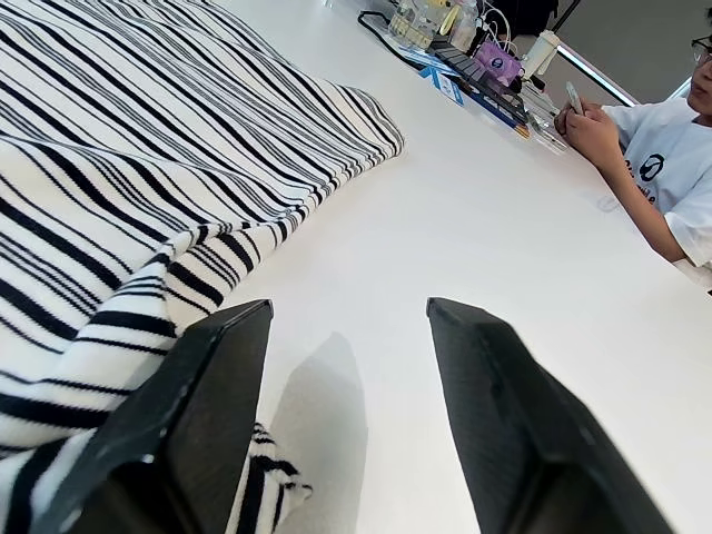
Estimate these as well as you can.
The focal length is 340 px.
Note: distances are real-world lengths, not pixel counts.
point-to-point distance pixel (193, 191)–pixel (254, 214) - 2.7 cm.
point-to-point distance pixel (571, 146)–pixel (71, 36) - 94.5 cm.
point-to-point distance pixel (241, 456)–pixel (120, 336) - 4.1 cm.
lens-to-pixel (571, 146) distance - 81.1 cm.
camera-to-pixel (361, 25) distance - 55.9 cm.
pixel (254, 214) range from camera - 16.2 cm.
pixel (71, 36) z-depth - 18.4 cm.
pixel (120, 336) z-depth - 8.1 cm.
